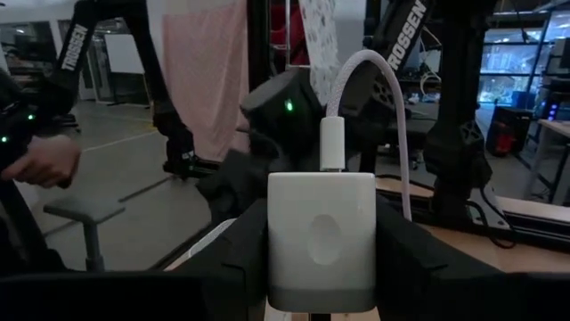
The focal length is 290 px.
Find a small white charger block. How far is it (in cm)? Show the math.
Location: (321, 203)
Edge pixels: (269, 242), (375, 242)
Apparent size = 375 - 269 = 106 px
True size ≈ 3.1 cm
Depth = focal length · true size / apparent size = 290 · 3.1 / 106 = 8.5 cm
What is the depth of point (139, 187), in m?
2.545
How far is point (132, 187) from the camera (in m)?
2.542
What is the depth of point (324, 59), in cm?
242.1
